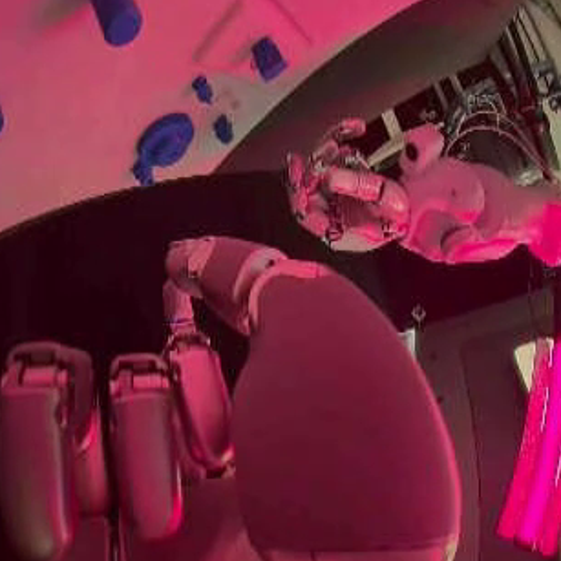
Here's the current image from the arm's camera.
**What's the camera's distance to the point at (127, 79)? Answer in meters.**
0.135

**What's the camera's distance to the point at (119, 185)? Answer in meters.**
0.241

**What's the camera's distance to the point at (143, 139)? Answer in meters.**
0.200

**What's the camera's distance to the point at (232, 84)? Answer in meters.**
0.219

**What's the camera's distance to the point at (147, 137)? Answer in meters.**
0.199

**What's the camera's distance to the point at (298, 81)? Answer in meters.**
0.278

